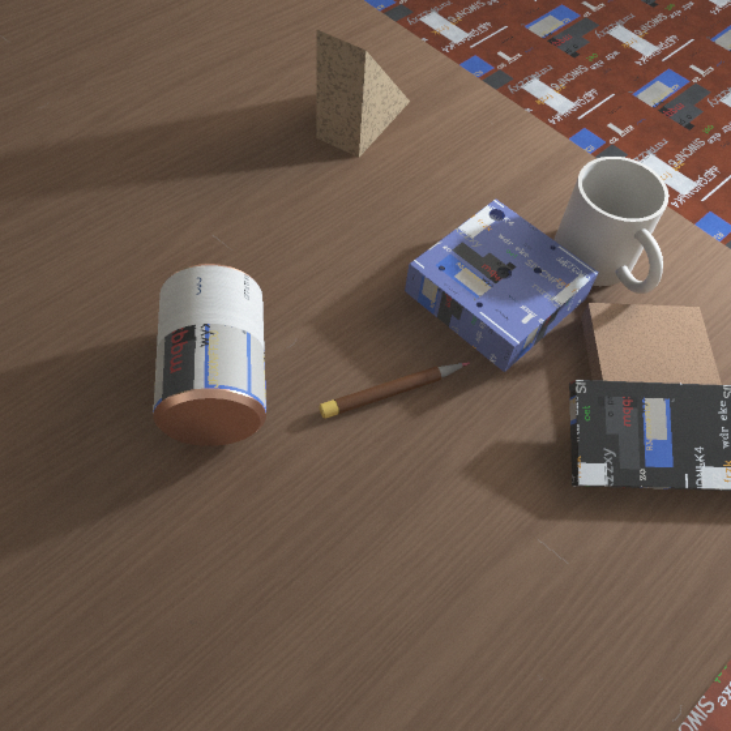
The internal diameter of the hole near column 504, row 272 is 12 millimetres.
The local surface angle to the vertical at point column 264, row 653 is 90°.
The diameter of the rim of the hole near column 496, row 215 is 13 millimetres.
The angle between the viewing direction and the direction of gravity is 33°.
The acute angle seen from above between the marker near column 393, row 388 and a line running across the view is 22°.
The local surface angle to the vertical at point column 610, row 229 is 0°.
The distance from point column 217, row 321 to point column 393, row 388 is 139 millimetres.
